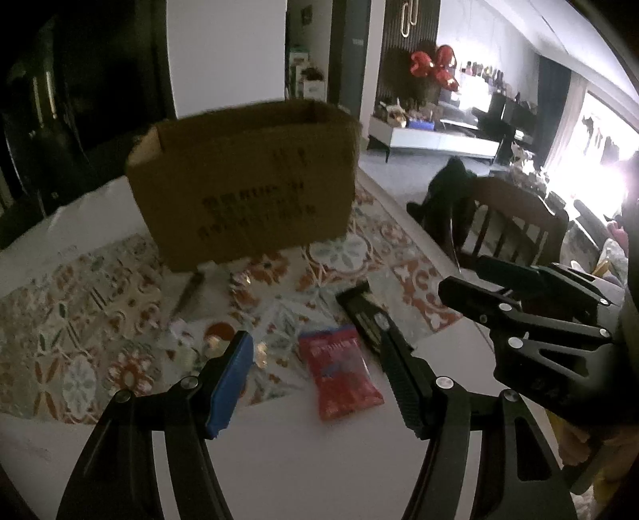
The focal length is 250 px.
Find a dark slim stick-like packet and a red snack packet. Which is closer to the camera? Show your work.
Dark slim stick-like packet: at (188, 294), depth: about 23.6 cm
Red snack packet: at (340, 370), depth: about 18.9 cm
Compare the depths: 18.9 < 23.6
Closer: red snack packet
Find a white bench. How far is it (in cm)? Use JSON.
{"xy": [320, 460], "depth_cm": 15.6}
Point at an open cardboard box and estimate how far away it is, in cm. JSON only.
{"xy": [244, 188], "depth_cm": 21.7}
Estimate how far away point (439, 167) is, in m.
2.246
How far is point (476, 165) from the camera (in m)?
2.467
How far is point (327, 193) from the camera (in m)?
0.254
